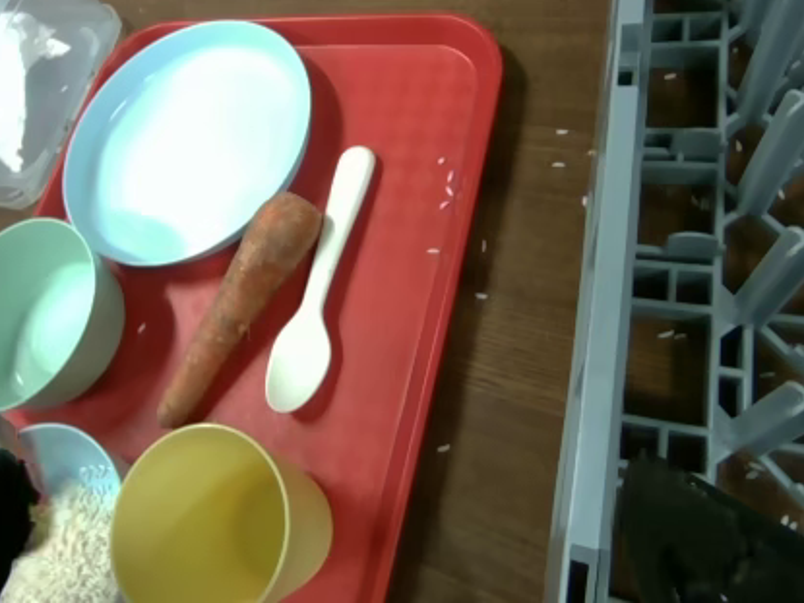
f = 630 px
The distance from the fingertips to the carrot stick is 24.4 cm.
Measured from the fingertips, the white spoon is 24.1 cm away.
